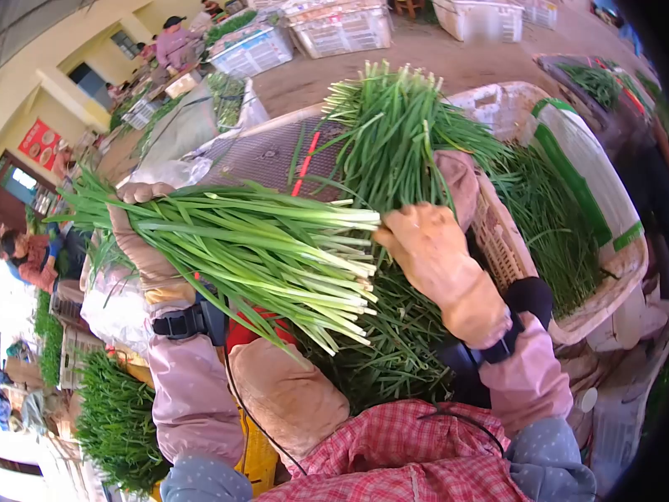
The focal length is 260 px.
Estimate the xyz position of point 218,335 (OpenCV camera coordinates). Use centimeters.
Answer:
(-14.3, 10.8, 28.8)

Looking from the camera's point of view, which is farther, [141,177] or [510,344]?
[141,177]

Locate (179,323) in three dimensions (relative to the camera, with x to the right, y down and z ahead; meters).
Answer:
(-0.179, 0.088, 0.254)

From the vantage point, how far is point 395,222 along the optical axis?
27.1cm

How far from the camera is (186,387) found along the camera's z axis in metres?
0.23

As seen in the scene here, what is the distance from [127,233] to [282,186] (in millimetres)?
406

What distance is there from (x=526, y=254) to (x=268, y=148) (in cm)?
68.2

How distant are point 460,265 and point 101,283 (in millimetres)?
916

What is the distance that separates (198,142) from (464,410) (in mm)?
1143

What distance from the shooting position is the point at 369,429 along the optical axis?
0.32 m

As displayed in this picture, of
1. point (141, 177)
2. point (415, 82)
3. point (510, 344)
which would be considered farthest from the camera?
point (141, 177)

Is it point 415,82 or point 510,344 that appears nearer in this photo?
point 510,344

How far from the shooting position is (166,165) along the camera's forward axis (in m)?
0.72

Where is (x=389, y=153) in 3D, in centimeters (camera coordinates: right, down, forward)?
(11.2, -19.0, 47.6)

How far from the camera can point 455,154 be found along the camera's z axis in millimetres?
472

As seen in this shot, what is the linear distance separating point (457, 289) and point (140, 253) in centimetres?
35.3

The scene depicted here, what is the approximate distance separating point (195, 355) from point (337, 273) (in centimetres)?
19.4

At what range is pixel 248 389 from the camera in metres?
0.37

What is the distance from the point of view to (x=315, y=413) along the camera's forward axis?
38.9 centimetres

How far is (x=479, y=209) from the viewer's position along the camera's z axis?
0.58 m

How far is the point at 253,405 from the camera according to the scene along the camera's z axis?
1.215 ft

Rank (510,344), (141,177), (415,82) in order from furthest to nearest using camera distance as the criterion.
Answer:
(141,177), (415,82), (510,344)
